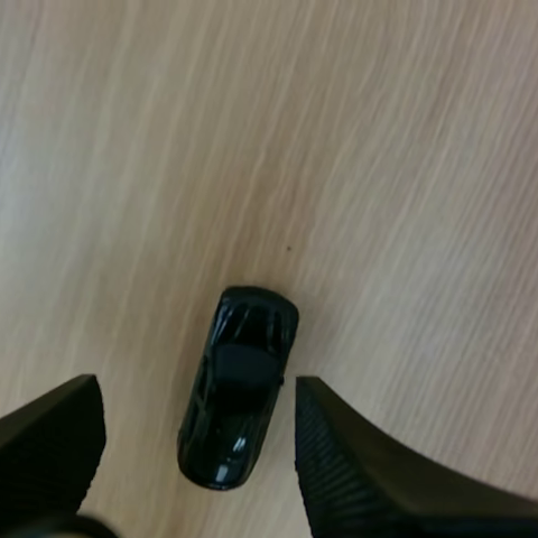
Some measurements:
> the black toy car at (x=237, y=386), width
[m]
My estimate is 0.027m.
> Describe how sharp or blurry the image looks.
The image is slightly soft and blurry overall.
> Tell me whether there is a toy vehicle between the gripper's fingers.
Yes, there is.
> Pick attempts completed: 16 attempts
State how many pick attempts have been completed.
16 attempts
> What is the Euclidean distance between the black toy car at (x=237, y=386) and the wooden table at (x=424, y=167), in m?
approx 0.094m
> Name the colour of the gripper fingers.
Black
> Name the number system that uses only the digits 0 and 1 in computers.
Binary
